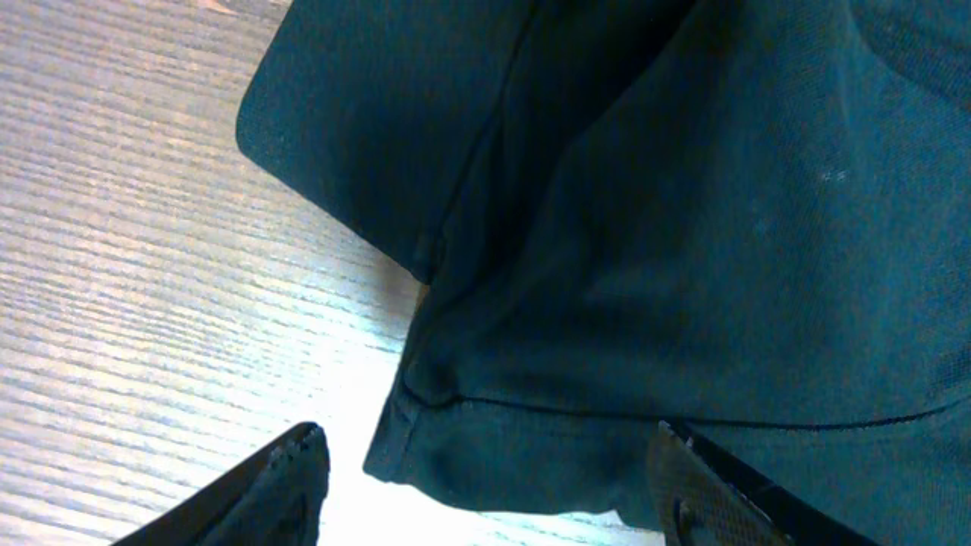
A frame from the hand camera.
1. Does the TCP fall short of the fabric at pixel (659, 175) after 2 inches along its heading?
yes
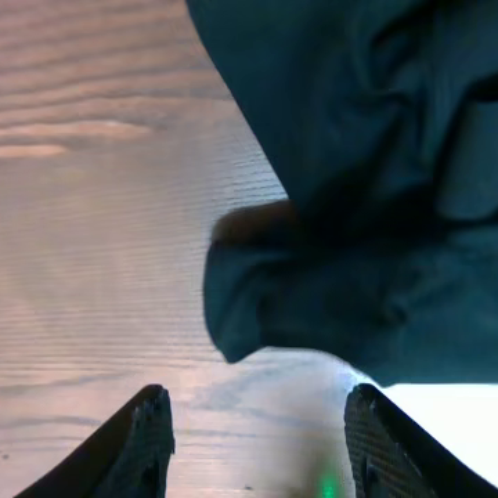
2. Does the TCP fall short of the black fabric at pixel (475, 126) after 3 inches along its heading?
yes
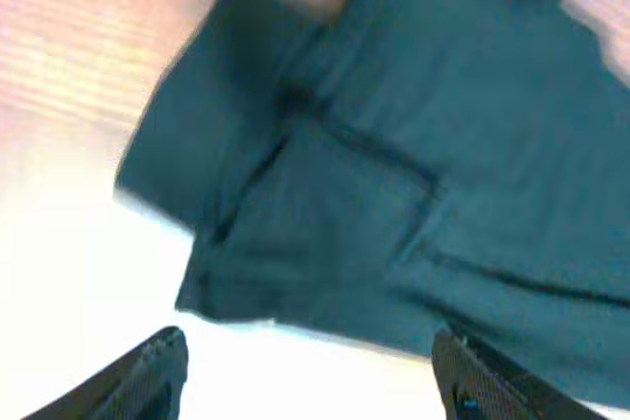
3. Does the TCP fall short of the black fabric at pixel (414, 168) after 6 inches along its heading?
yes
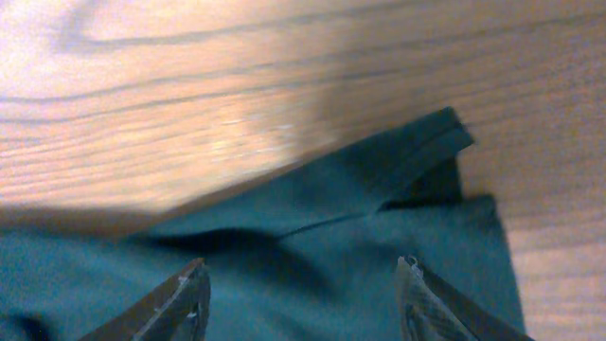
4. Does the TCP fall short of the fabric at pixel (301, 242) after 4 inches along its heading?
no
